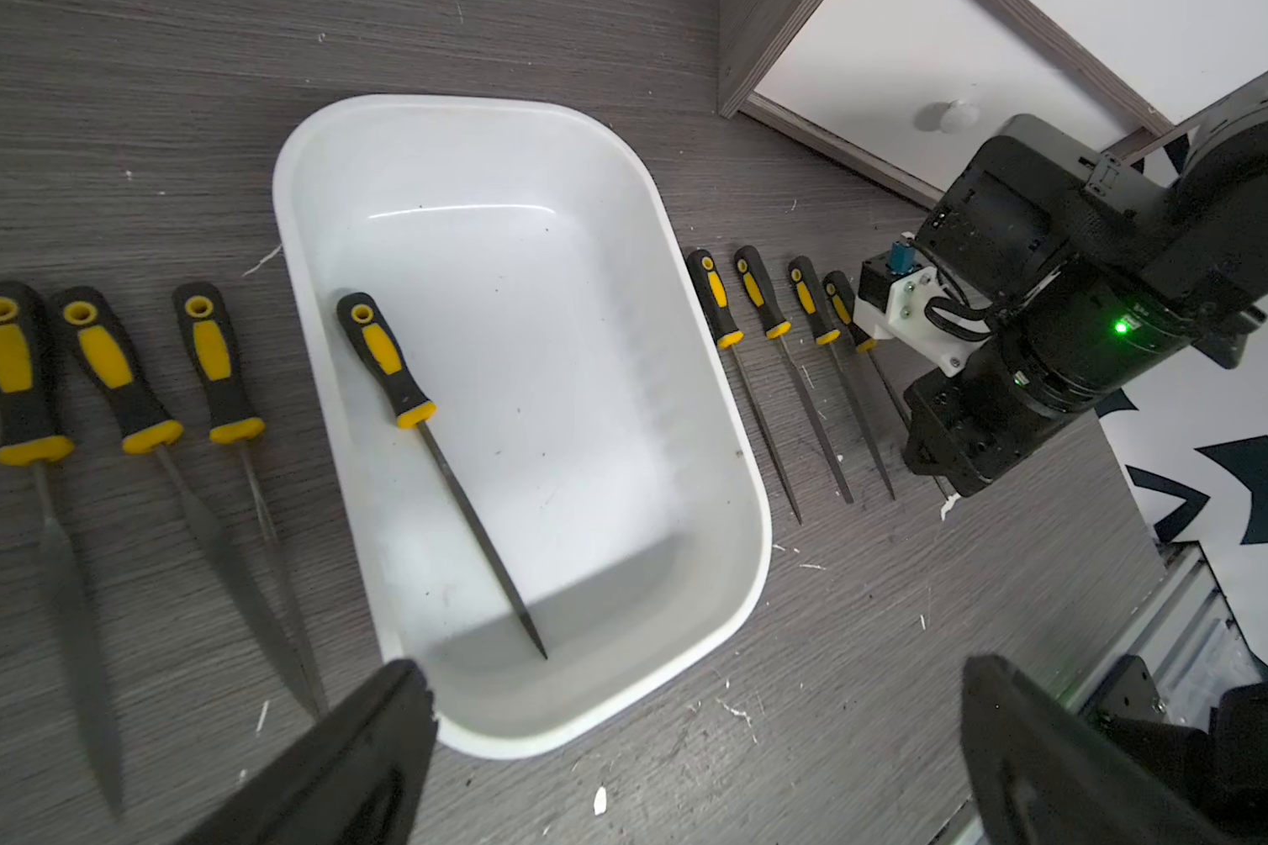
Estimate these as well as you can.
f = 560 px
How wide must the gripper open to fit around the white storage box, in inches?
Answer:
6.3
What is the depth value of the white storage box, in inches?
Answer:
12.0
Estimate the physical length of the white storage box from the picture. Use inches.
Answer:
9.7
